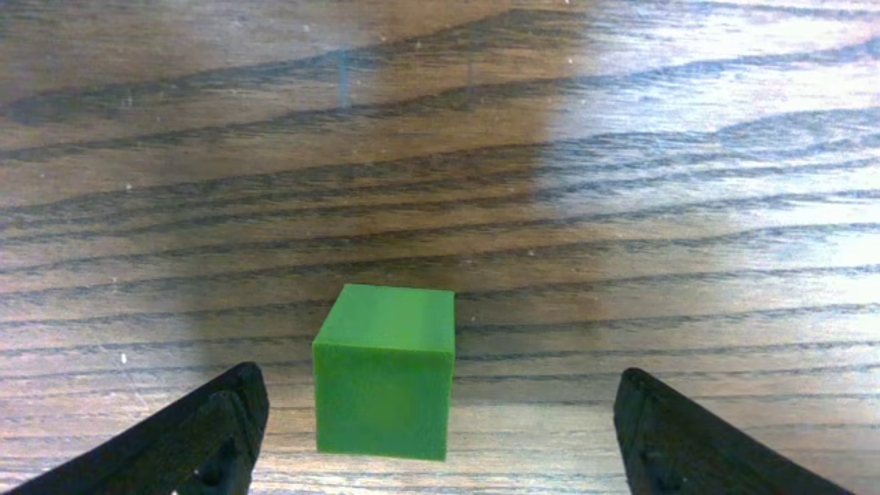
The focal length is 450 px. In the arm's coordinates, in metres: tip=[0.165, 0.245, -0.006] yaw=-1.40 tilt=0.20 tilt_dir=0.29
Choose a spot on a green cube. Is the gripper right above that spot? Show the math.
Green cube: at (382, 389)
Going straight down, the gripper lands at: (439, 390)
Gap right in the image ≈ -0.010 m
Gap up in the image ≈ 0.009 m
Image right, in the arm's axes = (cos(yaw), sin(yaw)) = (cos(-1.40), sin(-1.40)) = (0.170, -0.985)
Image up, in the arm's axes = (-sin(yaw), cos(yaw)) = (0.985, 0.170)
Move = gap right × image right + gap up × image up = -0.010 × (0.170, -0.985) + 0.009 × (0.985, 0.170) = (0.007, 0.011) m
New position = tip + move = (0.165, 0.245) + (0.007, 0.011) = (0.172, 0.256) m
Length of the move = √(0.007² + 0.011²) = 0.013 m
Lined up (within 0.02 m)? 0.013 < 0.02, so yes
